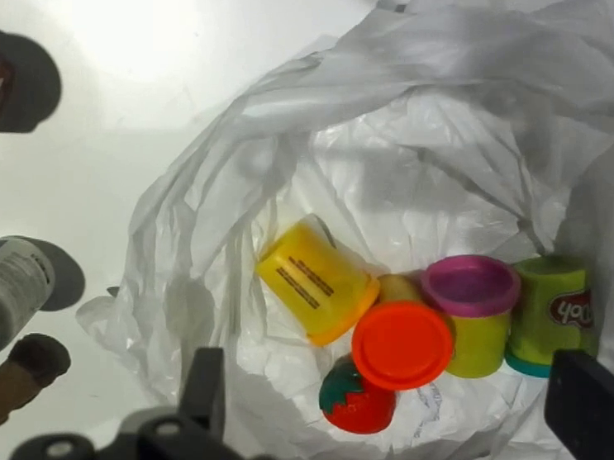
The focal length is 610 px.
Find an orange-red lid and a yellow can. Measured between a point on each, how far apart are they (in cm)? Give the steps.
Orange-red lid: pixel (402, 337), depth ≈ 31.2 cm
Yellow can: pixel (321, 285), depth ≈ 31.3 cm
Gap across the image ≈ 4.9 cm
Depth gap = 31.3 − 31.2 = 0.1 cm
Total distance = √(gap across the image² + depth gap²) = √(4.9² + 0.1²) = 4.9 cm
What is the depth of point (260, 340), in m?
0.371
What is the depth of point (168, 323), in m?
0.302
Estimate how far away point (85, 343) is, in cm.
38.7
